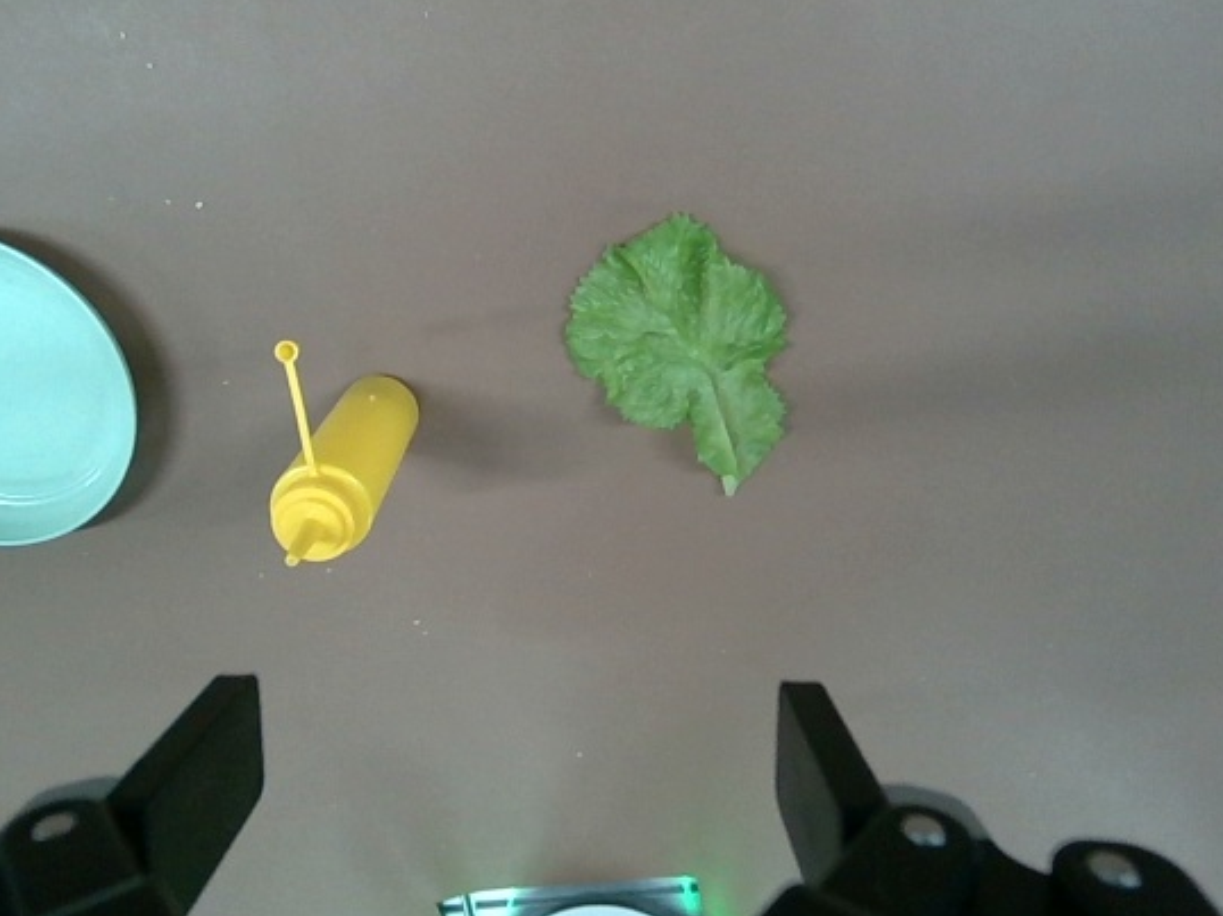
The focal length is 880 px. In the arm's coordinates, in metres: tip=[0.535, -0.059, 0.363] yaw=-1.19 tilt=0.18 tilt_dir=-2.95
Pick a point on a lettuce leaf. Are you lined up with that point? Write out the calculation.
Lettuce leaf: at (678, 330)
Going straight down, the gripper lands at: (581, 302)
Error right in the picture ≈ 0.056 m
Error up in the picture ≈ -0.015 m
Picture right, in the arm's axes = (cos(yaw), sin(yaw)) = (cos(-1.19), sin(-1.19)) = (0.372, -0.928)
Picture up, in the arm's axes = (-sin(yaw), cos(yaw)) = (0.928, 0.372)
Move = error right · picture right + error up · picture up = 0.056 · (0.372, -0.928) + (-0.015) · (0.928, 0.372) = (0.007, -0.058) m
Goal = tip + move = (0.535, -0.059) + (0.007, -0.058) = (0.542, -0.117) m
Distance to move = √(0.007² + (-0.058)²) = 0.058 m
Lined up (within 0.02 m)? 0.058 ≥ 0.02, so no
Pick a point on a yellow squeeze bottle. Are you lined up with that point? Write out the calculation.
Yellow squeeze bottle: at (330, 492)
Going straight down, the gripper lands at: (581, 302)
Error right in the picture ≈ -0.109 m
Error up in the picture ≈ -0.057 m
Picture right, in the arm's axes = (cos(yaw), sin(yaw)) = (cos(-1.19), sin(-1.19)) = (0.372, -0.928)
Picture up, in the arm's axes = (-sin(yaw), cos(yaw)) = (0.928, 0.372)
Move = error right · picture right + error up · picture up = -0.109 · (0.372, -0.928) + (-0.057) · (0.928, 0.372) = (-0.093, 0.080) m
Goal = tip + move = (0.535, -0.059) + (-0.093, 0.080) = (0.442, 0.021) m
Distance to move = √((-0.093)² + 0.080²) = 0.123 m
Lined up (within 0.02 m)? 0.123 ≥ 0.02, so no
